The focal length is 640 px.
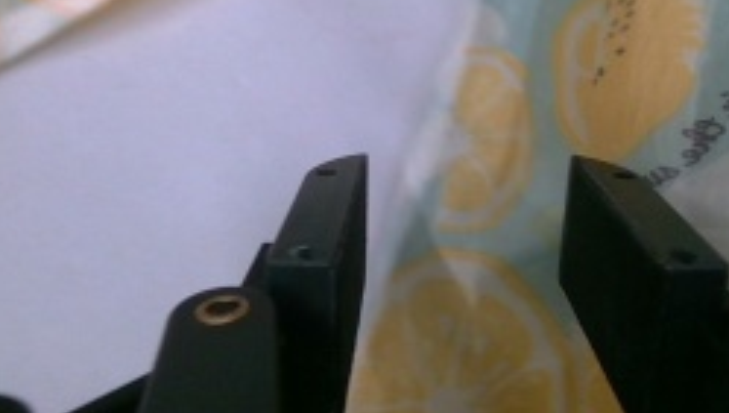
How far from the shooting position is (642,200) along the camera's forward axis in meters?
0.080

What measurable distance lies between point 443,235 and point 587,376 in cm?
3.0

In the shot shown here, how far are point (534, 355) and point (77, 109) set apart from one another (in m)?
0.108

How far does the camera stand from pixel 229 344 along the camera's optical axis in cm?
6.2

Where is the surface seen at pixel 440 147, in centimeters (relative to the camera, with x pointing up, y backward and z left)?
(1.0, -10.8, -1.3)

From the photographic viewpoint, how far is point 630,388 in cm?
7.5

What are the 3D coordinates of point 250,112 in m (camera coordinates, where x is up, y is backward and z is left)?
(0.020, -0.138, 0.024)

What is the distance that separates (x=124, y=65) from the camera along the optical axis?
144 millimetres

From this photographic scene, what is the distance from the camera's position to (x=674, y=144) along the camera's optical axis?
10.4 cm

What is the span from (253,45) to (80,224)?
0.052 meters

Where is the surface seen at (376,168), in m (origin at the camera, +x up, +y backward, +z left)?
(0.007, -0.118, -0.002)

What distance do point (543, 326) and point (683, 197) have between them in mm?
32

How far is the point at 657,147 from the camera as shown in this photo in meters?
0.106

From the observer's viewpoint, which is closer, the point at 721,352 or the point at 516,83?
the point at 721,352

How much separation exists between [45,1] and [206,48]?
3.9 cm

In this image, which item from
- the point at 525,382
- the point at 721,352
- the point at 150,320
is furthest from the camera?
the point at 150,320

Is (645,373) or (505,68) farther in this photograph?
(505,68)

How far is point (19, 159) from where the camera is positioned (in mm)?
139

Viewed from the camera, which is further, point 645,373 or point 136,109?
point 136,109

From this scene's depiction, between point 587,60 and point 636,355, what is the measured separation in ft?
0.204

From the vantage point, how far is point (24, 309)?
0.129 meters

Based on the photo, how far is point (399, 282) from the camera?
104 mm

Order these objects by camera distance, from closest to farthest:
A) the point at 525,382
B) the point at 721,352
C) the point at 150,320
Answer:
the point at 721,352 → the point at 525,382 → the point at 150,320
